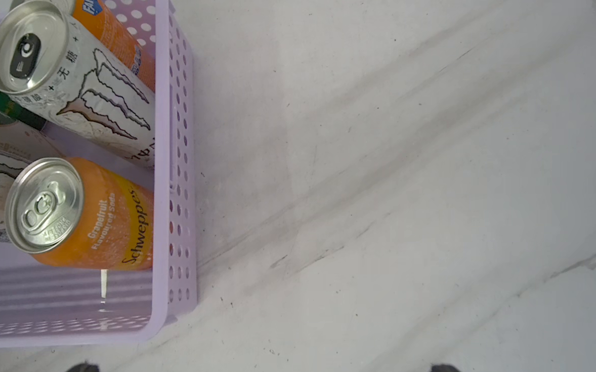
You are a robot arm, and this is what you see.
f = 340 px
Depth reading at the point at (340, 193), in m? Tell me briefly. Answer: Maybe 0.281 m.
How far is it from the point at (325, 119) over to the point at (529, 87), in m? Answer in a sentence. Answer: That's roughly 0.158 m.
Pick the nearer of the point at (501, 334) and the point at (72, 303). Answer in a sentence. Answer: That would be the point at (501, 334).
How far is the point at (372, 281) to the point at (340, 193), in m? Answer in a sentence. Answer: I'd say 0.068 m.
